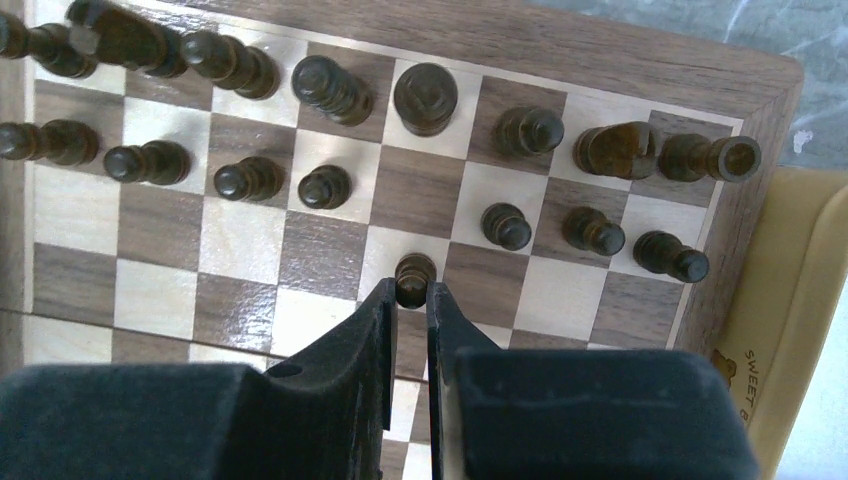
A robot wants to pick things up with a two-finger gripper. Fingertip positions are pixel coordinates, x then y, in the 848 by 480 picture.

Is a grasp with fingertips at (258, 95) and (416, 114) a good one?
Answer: No

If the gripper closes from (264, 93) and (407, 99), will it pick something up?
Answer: No

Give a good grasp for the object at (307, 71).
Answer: [[324, 20], [346, 168]]

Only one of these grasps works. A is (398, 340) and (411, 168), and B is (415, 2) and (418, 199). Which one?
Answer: B

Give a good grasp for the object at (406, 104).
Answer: [[365, 107], [491, 102]]

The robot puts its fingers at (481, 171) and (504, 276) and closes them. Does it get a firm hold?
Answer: Yes

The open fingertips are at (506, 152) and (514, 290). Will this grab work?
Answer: No

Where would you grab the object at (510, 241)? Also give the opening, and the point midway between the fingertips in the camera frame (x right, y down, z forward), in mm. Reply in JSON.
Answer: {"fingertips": [[458, 219], [545, 227]], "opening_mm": 31, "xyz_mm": [25, -5, 154]}

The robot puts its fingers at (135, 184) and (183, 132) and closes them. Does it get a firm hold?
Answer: Yes

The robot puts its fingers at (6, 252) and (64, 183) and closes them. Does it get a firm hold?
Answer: No

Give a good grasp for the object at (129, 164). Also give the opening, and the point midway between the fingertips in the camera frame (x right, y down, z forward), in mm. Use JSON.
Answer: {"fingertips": [[155, 106], [171, 214]], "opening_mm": 37, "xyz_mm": [-93, -26, 149]}

